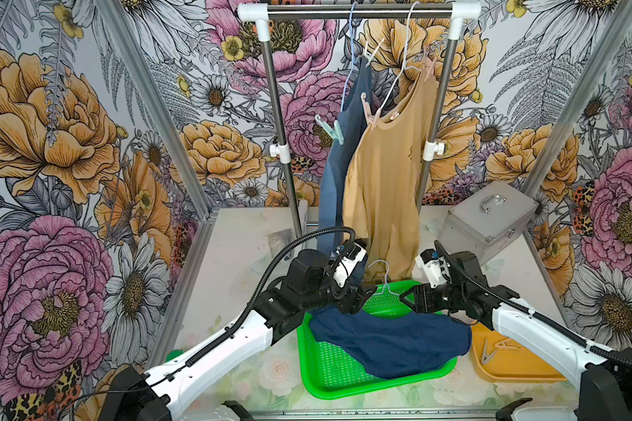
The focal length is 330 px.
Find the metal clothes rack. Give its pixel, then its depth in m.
(262, 14), 0.590 m
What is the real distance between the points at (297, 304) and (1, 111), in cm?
57.6
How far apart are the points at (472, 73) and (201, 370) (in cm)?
94.9
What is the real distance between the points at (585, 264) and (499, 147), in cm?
43.9
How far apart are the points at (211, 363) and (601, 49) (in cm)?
112.0
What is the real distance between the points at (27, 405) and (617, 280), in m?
1.280
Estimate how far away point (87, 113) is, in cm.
71.1
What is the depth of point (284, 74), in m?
0.903
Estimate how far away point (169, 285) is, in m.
1.041
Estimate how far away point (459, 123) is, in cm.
101.3
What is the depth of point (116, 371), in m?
0.800
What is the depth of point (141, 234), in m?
0.896
